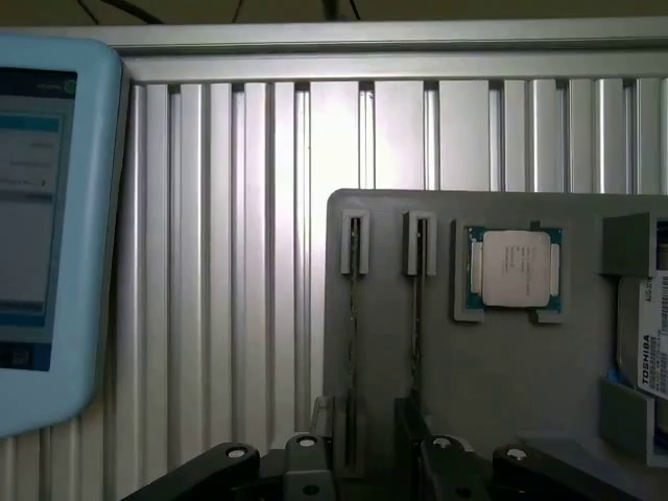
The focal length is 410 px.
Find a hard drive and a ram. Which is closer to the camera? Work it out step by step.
Hard drive: pixel (647, 349), depth ≈ 20.7 cm
Ram: pixel (354, 334), depth ≈ 23.7 cm
Compare the depths: 20.7 < 23.7
Answer: hard drive
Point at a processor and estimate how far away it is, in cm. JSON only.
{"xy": [515, 268], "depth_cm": 22.7}
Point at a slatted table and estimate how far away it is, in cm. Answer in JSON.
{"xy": [240, 270], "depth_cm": 25.5}
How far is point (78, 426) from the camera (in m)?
0.256
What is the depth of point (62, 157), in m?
0.224
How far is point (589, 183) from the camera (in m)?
0.247
